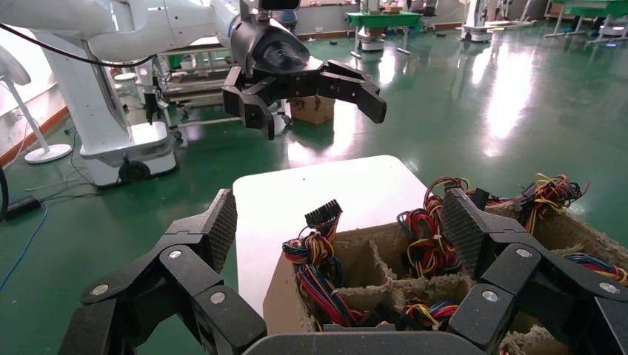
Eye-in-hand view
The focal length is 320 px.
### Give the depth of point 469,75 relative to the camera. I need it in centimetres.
Approx. 376.4 cm

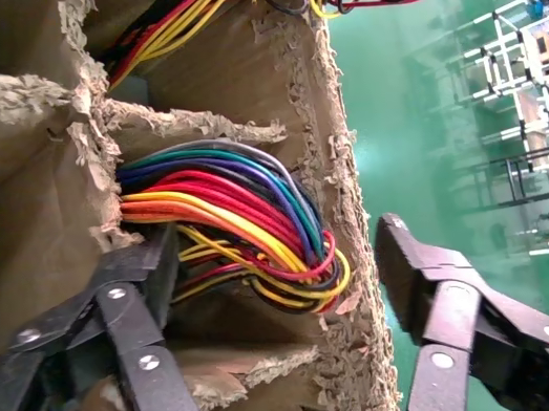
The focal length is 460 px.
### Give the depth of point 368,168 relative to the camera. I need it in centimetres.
Approx. 216.7 cm

